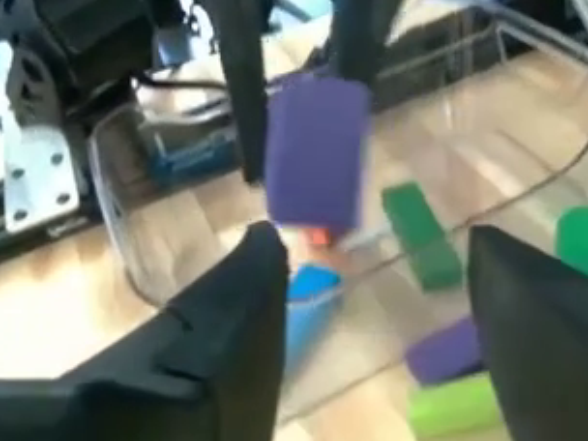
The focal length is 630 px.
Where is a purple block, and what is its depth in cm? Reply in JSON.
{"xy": [320, 105], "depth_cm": 14.1}
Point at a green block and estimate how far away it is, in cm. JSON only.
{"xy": [436, 265], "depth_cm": 35.8}
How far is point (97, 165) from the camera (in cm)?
39.1
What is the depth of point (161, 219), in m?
0.439
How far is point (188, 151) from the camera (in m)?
0.464
